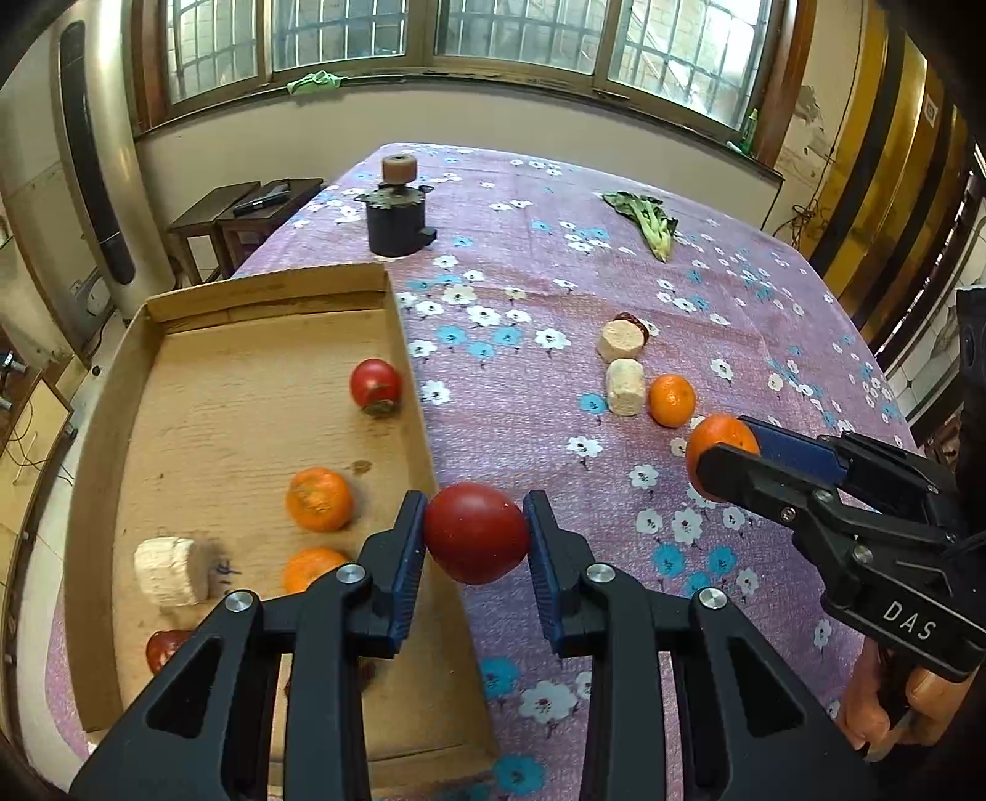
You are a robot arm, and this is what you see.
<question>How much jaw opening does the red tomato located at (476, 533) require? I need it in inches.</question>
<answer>Around 1.1 inches.</answer>
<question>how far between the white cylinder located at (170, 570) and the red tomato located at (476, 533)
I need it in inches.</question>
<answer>Around 5.5 inches.</answer>
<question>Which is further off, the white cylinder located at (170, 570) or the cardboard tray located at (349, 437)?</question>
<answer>The cardboard tray.</answer>
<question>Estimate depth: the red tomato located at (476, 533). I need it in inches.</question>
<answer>Around 3.9 inches.</answer>
